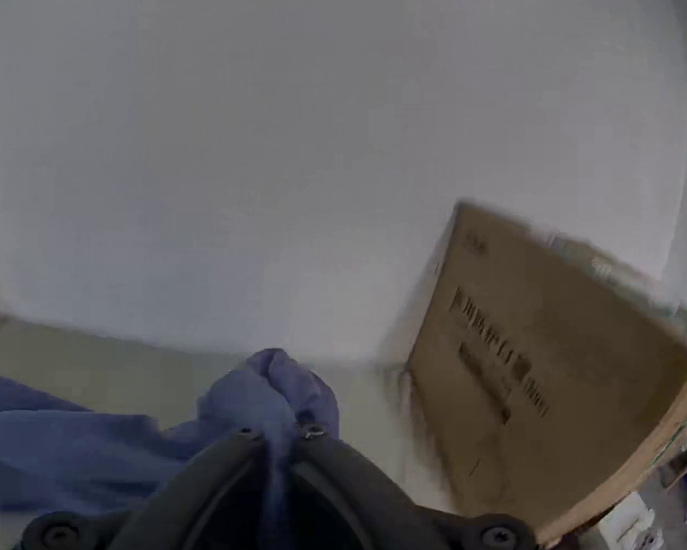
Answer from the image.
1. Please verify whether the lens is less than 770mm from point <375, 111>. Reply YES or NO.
YES
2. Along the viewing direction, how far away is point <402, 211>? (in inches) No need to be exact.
26in
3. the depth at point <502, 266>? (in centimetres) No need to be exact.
54cm
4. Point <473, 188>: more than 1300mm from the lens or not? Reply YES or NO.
NO
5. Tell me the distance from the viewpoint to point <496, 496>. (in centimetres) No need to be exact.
41cm
